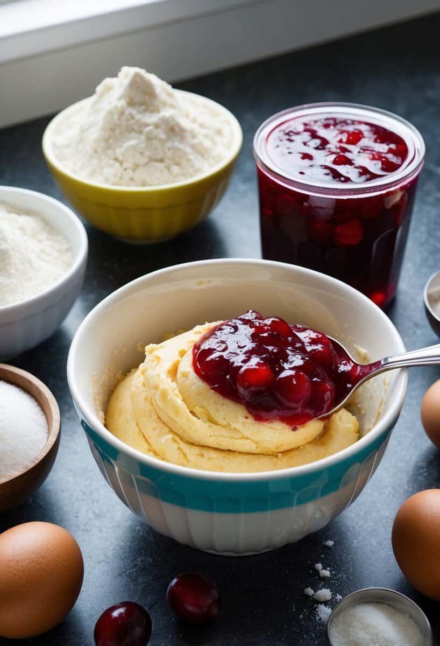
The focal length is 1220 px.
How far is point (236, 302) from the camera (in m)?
0.672
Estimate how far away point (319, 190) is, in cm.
69.6
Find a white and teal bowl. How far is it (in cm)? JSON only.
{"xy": [212, 491], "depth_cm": 55.3}
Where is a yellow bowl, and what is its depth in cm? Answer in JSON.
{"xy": [143, 200], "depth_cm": 78.0}
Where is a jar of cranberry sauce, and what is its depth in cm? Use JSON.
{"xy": [339, 191], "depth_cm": 69.2}
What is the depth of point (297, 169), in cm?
72.0
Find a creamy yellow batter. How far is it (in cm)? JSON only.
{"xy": [210, 420], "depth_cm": 59.0}
